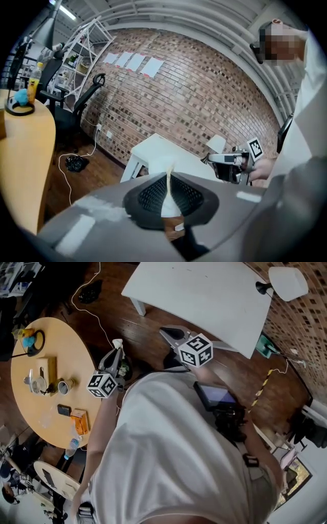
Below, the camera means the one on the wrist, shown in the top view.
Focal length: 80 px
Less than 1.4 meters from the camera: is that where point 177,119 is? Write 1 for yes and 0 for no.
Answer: 1
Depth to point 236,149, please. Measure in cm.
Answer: Point 236,149 sits about 24.2 centimeters away.
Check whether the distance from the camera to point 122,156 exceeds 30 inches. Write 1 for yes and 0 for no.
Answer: 1
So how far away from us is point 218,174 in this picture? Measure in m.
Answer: 0.227 meters or so.
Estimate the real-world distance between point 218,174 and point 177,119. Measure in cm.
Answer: Estimated: 77.9 centimeters.
